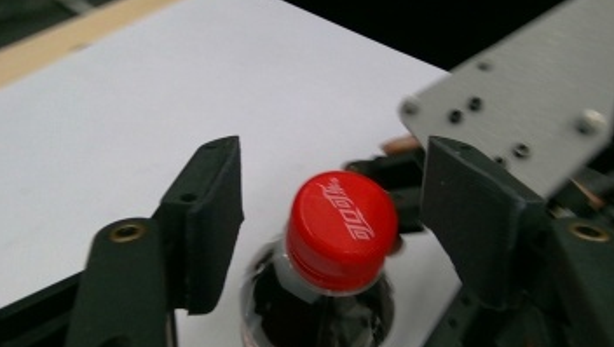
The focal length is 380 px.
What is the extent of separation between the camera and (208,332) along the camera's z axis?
0.884 ft

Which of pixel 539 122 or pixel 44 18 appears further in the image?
pixel 44 18

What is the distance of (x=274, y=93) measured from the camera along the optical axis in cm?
42.9

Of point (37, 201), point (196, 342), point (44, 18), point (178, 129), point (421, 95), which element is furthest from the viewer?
point (44, 18)

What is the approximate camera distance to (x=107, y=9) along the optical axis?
51.8cm

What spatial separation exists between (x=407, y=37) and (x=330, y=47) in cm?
42.1

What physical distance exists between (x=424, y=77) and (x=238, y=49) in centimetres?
23.9

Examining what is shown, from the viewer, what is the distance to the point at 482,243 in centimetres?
7.8

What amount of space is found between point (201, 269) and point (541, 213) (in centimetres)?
6.7

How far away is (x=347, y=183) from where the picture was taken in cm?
11.3

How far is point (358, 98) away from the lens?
43.9 centimetres

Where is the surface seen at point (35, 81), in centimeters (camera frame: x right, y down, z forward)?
(-29.1, -9.9, 40.0)

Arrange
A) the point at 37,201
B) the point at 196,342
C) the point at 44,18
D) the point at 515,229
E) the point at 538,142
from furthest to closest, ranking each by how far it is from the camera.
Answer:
the point at 44,18 → the point at 37,201 → the point at 196,342 → the point at 538,142 → the point at 515,229

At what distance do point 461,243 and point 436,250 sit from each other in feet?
0.850

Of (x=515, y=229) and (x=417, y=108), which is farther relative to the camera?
(x=417, y=108)

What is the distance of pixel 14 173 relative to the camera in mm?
329

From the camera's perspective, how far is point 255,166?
1.187ft

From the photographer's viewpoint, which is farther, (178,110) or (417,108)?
(178,110)

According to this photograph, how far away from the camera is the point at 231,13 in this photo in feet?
1.708

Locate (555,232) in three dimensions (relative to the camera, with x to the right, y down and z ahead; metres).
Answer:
(0.043, 0.010, 0.065)

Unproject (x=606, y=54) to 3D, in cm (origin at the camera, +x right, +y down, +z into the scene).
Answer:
(8.5, -3.4, 10.5)

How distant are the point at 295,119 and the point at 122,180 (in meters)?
0.179

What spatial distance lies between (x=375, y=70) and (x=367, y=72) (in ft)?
0.044
